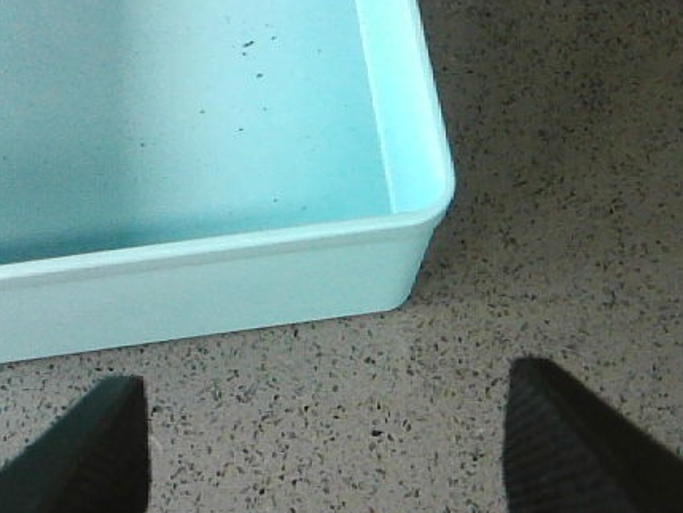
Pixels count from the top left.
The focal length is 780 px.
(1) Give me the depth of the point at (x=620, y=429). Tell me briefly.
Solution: It's roughly 93 mm from the lens.
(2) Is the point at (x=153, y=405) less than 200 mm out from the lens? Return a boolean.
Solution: false
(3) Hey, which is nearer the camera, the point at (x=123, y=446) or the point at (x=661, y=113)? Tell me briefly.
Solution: It's the point at (x=123, y=446).
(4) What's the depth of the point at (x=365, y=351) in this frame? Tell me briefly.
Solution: Roughly 313 mm.
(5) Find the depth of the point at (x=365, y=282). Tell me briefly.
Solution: 270 mm, roughly.
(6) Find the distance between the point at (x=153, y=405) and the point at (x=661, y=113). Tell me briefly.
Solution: Looks like 251 mm.
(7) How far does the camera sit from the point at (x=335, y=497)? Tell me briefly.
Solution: Depth: 293 mm.
